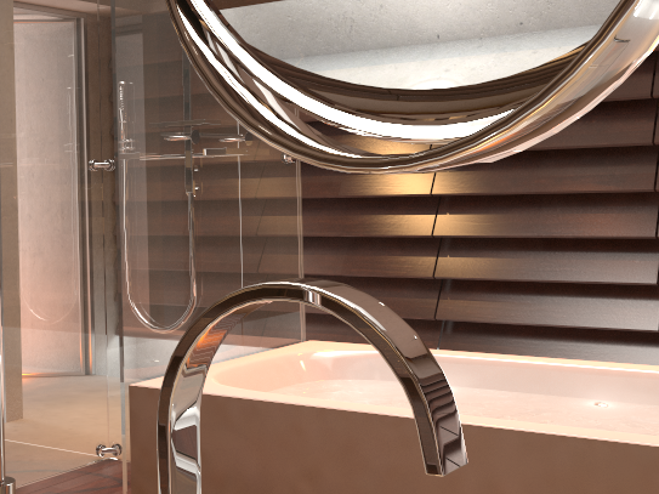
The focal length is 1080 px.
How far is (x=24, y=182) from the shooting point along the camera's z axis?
12.1ft

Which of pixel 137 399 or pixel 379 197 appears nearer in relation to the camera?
pixel 137 399

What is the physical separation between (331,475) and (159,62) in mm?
1208

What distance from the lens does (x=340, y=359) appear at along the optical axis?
3.36 meters

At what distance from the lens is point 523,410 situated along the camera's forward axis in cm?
287

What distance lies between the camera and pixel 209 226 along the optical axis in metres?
3.14

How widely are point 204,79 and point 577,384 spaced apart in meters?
2.84

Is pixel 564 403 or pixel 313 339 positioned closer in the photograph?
pixel 564 403

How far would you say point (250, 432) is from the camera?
8.62 feet

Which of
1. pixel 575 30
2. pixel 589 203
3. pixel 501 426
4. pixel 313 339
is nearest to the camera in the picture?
pixel 575 30

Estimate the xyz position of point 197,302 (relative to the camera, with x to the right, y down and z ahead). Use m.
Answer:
(-0.38, 0.16, 3.09)

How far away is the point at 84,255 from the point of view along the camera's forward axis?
3936mm

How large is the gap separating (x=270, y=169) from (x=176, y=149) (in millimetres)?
473

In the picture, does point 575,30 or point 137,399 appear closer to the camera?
point 575,30

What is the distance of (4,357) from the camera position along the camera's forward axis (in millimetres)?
3609

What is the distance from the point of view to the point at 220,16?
1.10ft

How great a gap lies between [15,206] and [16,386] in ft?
2.03

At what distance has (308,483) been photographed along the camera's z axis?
255cm

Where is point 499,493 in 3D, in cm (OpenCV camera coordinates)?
(35, 51, 231)

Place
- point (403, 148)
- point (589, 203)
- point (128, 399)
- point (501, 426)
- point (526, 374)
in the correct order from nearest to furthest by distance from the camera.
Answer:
1. point (501, 426)
2. point (128, 399)
3. point (526, 374)
4. point (589, 203)
5. point (403, 148)

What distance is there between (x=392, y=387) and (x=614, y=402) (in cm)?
61

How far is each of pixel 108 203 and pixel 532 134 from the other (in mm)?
3832

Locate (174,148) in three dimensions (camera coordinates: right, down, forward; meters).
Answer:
(-0.44, -0.28, 2.99)
